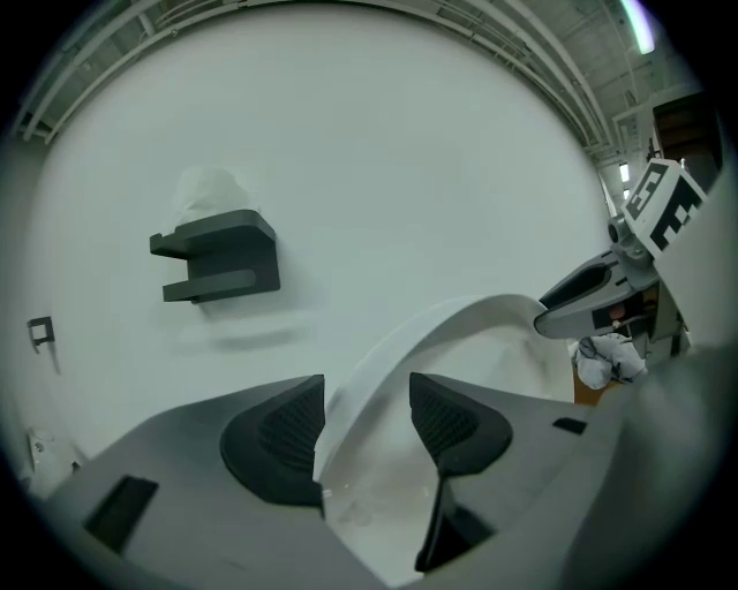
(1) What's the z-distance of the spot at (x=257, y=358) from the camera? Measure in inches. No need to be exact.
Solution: Estimated at 10in.
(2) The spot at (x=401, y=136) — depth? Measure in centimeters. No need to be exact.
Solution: It's roughly 29cm from the lens.
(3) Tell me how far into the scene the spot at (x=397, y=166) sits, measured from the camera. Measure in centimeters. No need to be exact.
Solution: The spot at (x=397, y=166) sits about 29cm away.
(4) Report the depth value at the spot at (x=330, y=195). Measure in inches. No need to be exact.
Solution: It's 11in away.
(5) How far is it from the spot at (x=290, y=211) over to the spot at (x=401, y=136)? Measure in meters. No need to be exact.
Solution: 0.29m or so.
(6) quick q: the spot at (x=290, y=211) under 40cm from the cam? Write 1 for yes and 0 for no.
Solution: 1
